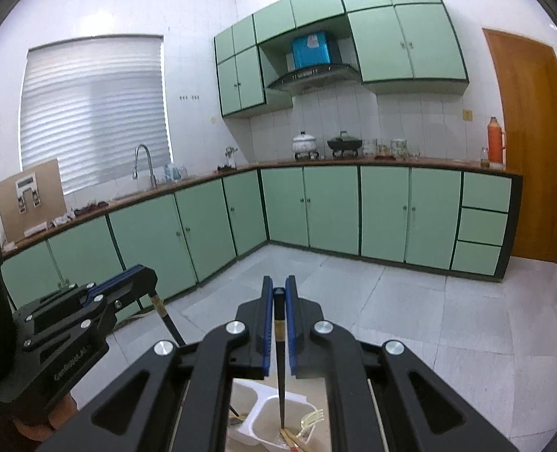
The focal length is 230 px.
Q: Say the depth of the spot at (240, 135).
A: 2.49 metres
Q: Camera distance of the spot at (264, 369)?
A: 0.07 metres
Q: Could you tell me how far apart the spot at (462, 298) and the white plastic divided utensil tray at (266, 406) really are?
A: 1.45 metres
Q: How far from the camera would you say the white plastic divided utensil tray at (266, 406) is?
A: 0.23 metres
